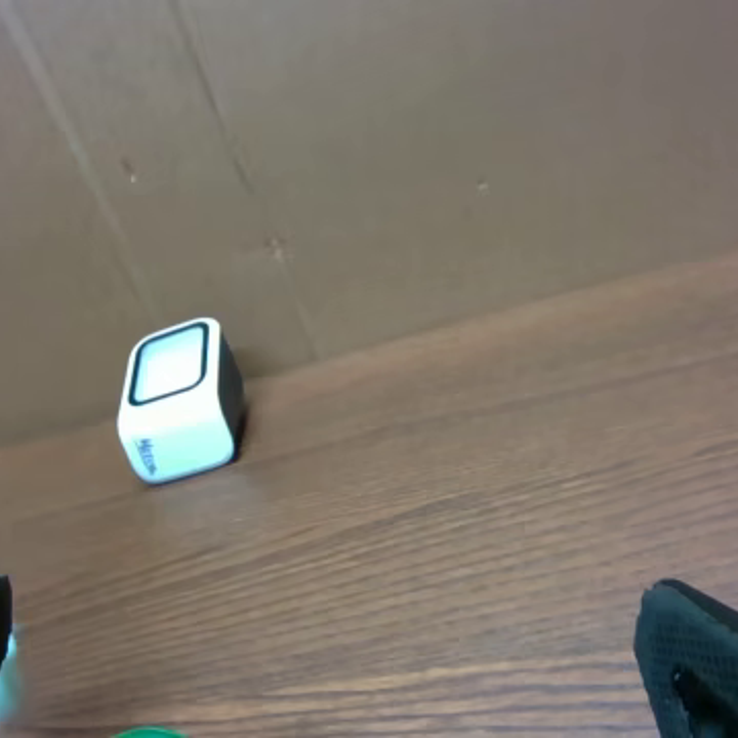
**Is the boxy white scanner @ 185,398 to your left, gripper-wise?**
Yes

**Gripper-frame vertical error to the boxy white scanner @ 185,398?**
Down: 0.170 metres

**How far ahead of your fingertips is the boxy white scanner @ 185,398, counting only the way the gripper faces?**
0.395 metres

